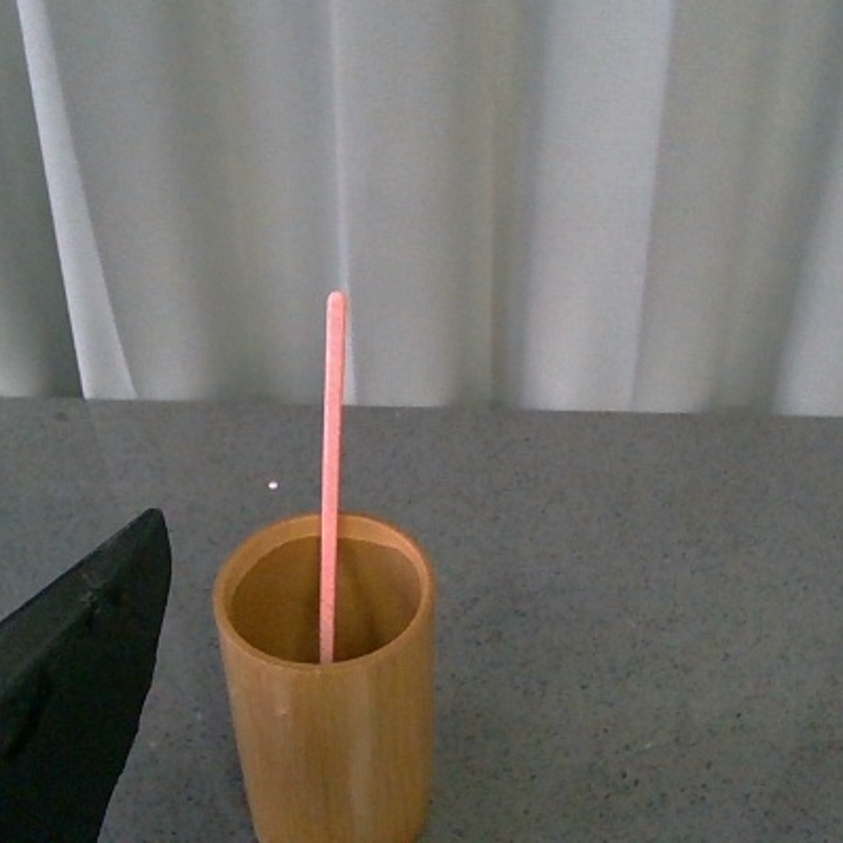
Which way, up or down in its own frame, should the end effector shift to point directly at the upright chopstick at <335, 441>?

down

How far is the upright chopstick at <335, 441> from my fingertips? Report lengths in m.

0.240 m

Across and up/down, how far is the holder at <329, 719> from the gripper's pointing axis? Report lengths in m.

0.043 m to the left; 0.187 m down

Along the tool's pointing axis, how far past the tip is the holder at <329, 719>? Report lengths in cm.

11.1 cm

